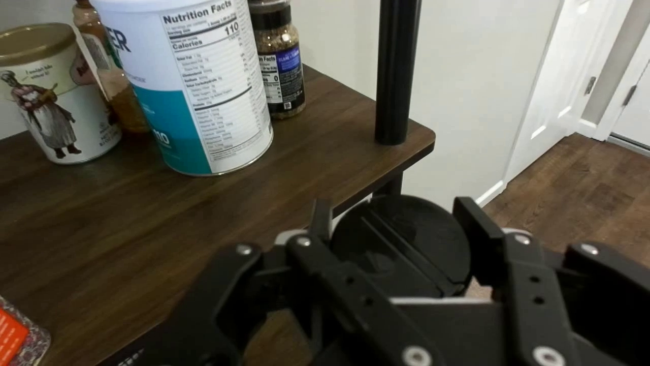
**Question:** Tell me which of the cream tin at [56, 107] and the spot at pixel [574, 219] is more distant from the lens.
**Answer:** the spot at pixel [574, 219]

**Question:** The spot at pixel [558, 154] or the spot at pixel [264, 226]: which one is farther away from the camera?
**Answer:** the spot at pixel [558, 154]

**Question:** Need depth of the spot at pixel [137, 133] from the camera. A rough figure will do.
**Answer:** 367 millimetres

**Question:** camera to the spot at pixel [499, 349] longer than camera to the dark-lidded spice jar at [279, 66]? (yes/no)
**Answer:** no

